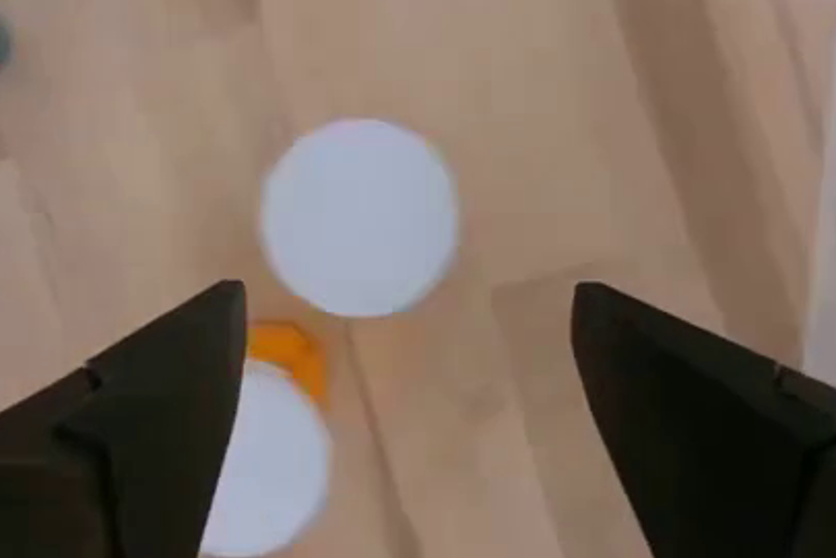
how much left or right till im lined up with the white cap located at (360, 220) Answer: 1cm left.
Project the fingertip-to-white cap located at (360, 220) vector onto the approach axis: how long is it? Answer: 4cm.
